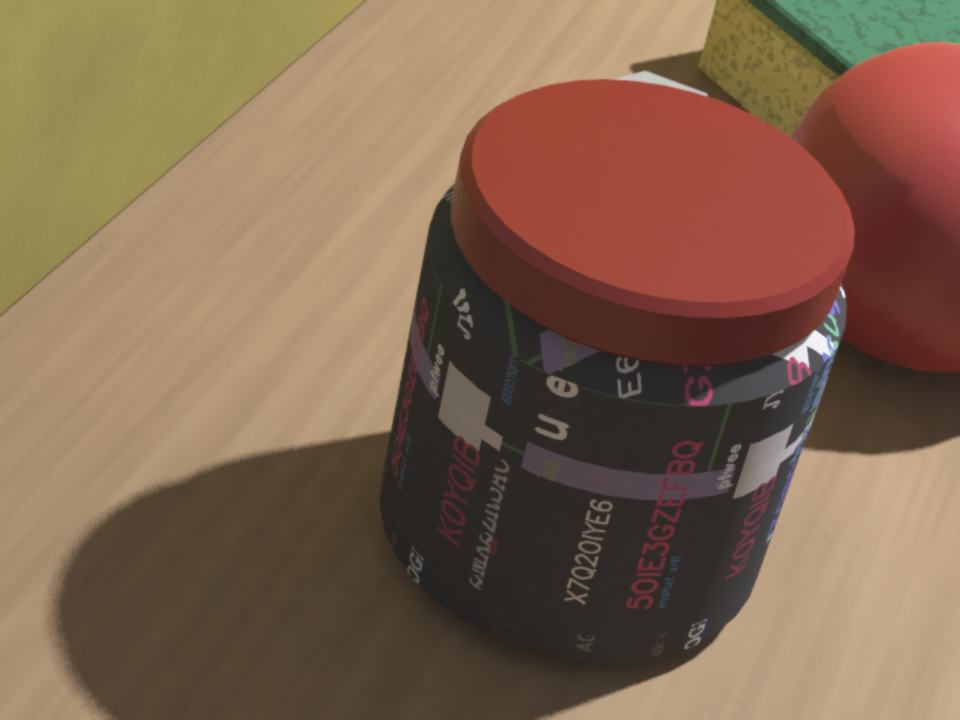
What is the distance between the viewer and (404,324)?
524 millimetres

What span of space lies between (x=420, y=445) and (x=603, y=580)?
46 mm

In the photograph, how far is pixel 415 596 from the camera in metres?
0.453

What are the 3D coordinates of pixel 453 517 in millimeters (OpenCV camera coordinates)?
(-5, 31, 429)

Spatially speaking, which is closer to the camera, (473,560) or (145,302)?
(473,560)

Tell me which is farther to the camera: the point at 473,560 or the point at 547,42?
the point at 547,42

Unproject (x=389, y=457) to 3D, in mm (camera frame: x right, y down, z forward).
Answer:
(-19, 21, 454)

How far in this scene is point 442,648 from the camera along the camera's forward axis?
44.3 cm

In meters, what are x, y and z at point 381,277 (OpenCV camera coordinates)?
(-0.025, -0.021, 0.537)

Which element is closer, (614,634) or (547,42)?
(614,634)

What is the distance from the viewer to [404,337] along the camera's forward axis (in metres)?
0.520

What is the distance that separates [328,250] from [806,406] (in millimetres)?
164

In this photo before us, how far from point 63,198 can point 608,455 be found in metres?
0.166

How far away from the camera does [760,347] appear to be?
1.304ft

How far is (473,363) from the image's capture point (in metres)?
0.408

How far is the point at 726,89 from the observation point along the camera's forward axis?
631 millimetres

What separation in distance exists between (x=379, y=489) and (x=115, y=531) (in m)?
0.060

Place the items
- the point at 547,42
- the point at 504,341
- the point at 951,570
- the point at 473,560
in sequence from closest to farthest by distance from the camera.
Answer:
the point at 504,341, the point at 473,560, the point at 951,570, the point at 547,42

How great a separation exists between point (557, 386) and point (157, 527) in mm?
106

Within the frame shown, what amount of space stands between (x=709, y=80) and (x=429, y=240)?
0.237 m

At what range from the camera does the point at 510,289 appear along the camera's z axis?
1.304 feet

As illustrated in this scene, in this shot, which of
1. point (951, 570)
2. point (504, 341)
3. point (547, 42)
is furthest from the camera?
point (547, 42)

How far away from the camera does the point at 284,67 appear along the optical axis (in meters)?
0.598
